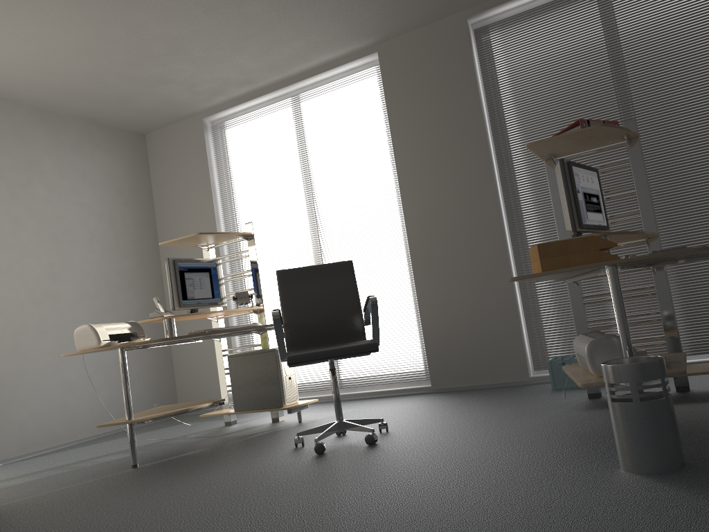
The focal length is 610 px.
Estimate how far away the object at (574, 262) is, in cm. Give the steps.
Edge pixels: (532, 267), (616, 255)
True span ≈ 35.7 cm
Span in the image = √((616 − 532)² + (267 − 255)²) = 85 px
Depth = focal length × true span / span in the image = 610 × 35.7 / 85 = 256.2 cm
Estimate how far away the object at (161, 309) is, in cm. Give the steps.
Edge pixels: (149, 314), (176, 314)
True span ≈ 18.4 cm
Span in the image = 176 − 149 = 27 px
Depth = focal length × true span / span in the image = 610 × 18.4 / 27 = 415.7 cm
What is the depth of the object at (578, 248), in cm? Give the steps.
Edge pixels: (530, 255), (615, 242)
True span ≈ 36.3 cm
Span in the image = √((615 − 530)² + (255 − 242)²) = 86 px
Depth = focal length × true span / span in the image = 610 × 36.3 / 86 = 257.5 cm
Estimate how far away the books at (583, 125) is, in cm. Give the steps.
Edge pixels: (552, 135), (619, 124)
True span ≈ 38.3 cm
Span in the image = √((619 − 552)² + (135 − 124)²) = 68 px
Depth = focal length × true span / span in the image = 610 × 38.3 / 68 = 343.6 cm
